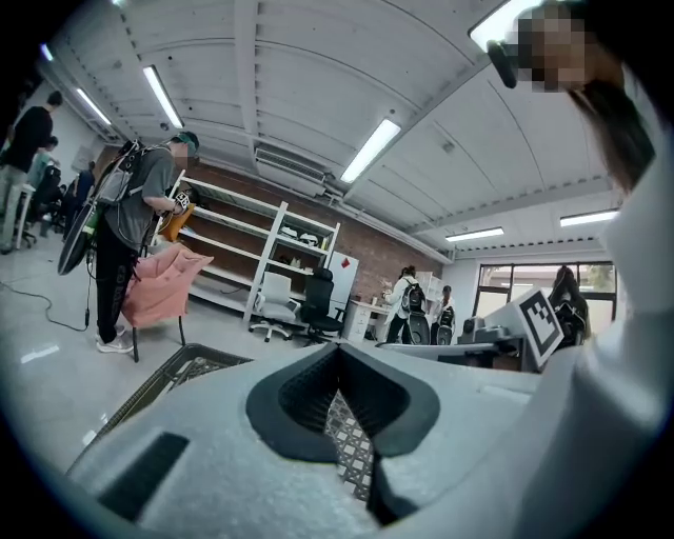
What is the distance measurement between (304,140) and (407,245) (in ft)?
11.73

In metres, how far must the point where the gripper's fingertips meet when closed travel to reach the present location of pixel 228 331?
2.31

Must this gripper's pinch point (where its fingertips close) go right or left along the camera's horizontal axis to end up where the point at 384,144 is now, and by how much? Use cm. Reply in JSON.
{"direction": "right", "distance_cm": 52.2}

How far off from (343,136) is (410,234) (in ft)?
9.48

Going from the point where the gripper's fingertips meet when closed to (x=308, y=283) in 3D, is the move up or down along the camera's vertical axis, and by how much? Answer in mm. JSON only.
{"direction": "down", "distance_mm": 217}

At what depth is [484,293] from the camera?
11.665ft

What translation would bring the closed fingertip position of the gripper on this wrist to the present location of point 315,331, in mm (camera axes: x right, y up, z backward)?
(-329, -914, -2132)

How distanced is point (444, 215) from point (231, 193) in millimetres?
4113

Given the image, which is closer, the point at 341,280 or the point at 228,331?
the point at 228,331

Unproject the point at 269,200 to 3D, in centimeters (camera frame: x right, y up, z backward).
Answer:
(-144.0, 138.8, -308.3)

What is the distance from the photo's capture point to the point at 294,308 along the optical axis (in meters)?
2.30

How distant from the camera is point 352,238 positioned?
3.69 meters

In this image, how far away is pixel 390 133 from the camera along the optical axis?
1305 millimetres

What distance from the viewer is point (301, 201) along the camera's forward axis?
3310 mm

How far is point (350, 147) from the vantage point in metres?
2.07

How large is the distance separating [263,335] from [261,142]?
3150 mm

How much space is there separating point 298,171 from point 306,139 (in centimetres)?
57.7

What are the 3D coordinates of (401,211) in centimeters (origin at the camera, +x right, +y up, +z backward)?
(146.5, 124.7, -335.8)

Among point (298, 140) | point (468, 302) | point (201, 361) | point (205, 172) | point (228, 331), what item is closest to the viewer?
point (201, 361)

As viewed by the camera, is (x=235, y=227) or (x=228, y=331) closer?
(x=228, y=331)

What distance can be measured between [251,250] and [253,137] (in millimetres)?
2019

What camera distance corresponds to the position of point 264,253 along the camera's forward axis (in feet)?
7.85

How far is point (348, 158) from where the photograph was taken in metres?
2.31

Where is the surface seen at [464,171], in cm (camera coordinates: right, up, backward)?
(181.5, 135.0, -169.7)

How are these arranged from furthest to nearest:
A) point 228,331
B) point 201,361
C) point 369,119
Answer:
point 228,331 → point 369,119 → point 201,361

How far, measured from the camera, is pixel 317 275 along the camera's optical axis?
2501 mm

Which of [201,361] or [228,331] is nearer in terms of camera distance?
[201,361]
